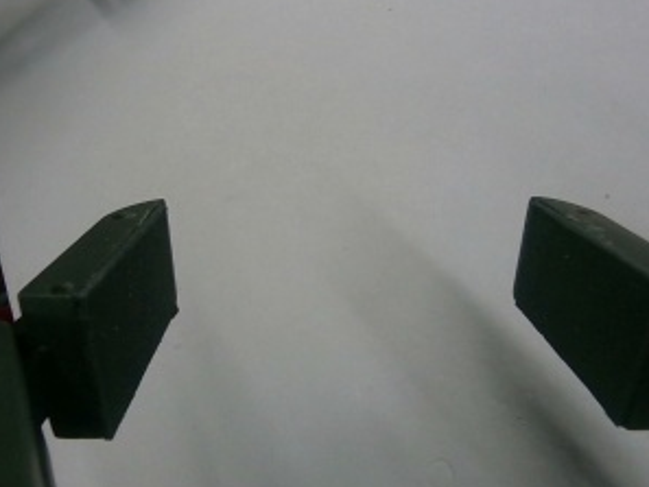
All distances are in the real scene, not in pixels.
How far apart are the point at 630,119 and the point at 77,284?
0.161 metres

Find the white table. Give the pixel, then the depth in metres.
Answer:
(341, 140), 0.186 metres

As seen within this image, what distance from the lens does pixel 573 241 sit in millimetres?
84

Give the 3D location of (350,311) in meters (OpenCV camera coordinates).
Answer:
(0.008, 0.021, 0.149)

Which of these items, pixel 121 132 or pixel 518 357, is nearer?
pixel 518 357

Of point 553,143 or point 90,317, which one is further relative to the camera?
point 553,143

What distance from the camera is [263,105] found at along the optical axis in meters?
0.213

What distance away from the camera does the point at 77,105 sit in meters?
0.272

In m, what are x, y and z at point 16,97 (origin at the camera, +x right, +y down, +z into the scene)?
(-0.205, -0.098, 0.308)

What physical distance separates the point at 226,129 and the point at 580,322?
0.170 meters

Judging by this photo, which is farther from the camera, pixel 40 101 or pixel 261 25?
pixel 40 101

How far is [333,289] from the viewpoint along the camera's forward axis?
155 millimetres

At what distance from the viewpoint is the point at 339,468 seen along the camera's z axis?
0.128 meters

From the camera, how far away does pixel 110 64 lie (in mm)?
283

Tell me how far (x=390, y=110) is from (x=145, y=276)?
0.127 metres

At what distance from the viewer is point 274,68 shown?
0.733 feet

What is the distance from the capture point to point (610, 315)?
2.98 inches

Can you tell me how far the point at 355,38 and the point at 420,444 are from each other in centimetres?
17.1
